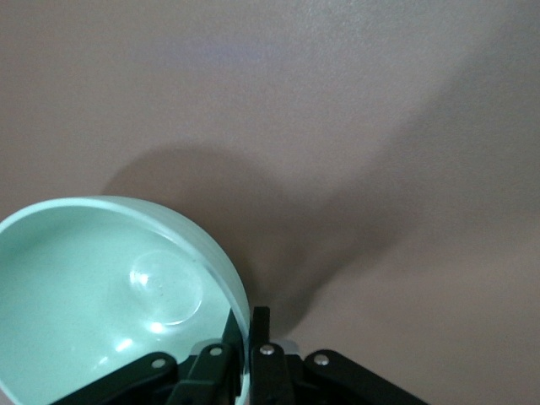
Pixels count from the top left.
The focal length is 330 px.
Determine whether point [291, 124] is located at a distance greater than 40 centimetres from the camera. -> nope
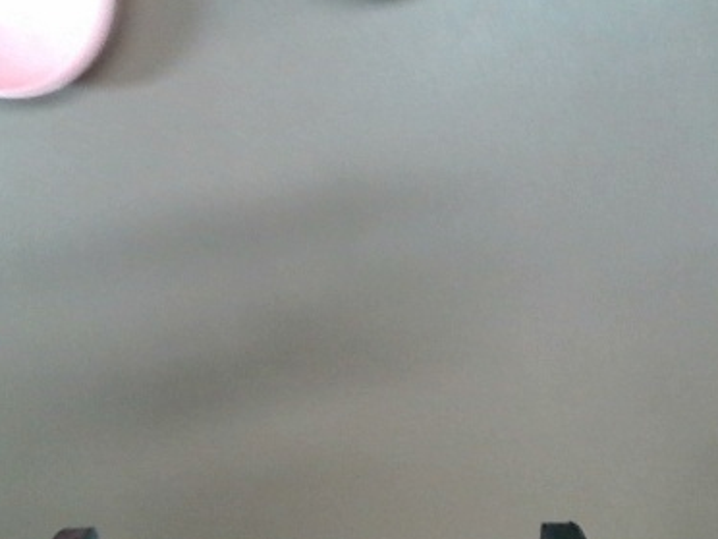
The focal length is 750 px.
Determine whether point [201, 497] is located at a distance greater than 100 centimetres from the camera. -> nope
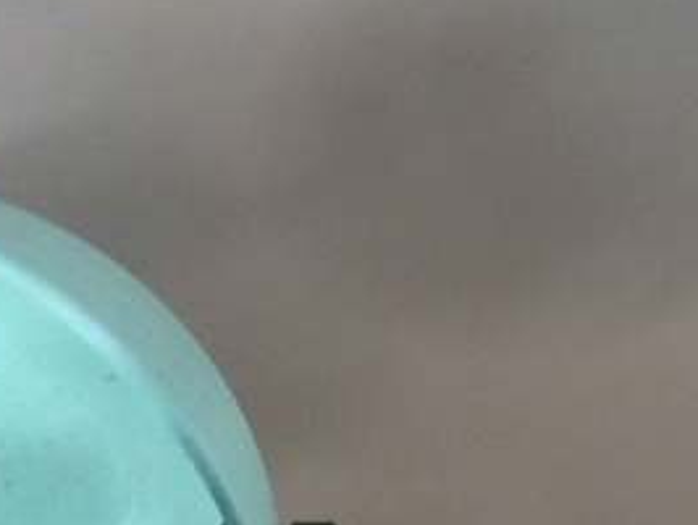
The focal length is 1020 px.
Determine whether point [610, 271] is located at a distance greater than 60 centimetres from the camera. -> nope
